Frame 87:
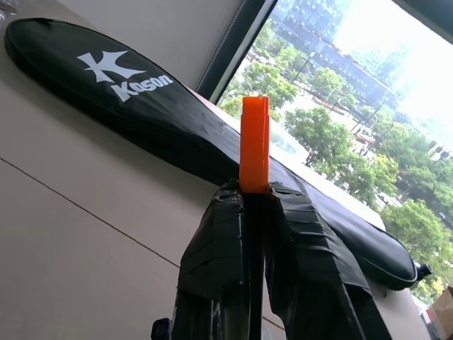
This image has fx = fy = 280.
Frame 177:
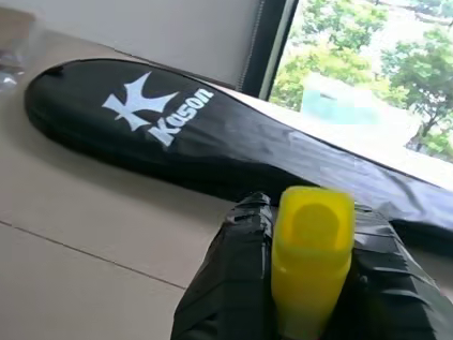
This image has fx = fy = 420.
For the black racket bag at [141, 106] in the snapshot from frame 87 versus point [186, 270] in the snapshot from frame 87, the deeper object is the black racket bag at [141, 106] in the snapshot from frame 87.
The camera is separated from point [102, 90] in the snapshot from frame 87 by 297 mm.
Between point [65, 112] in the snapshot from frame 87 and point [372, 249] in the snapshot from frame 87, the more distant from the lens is point [372, 249] in the snapshot from frame 87.
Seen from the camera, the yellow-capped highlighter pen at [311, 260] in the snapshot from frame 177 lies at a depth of 61 mm.
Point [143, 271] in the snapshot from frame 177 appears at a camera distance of 310 mm.
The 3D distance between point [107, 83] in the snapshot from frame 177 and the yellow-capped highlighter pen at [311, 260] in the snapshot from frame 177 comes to 456 mm.
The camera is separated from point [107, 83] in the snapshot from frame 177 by 477 mm.
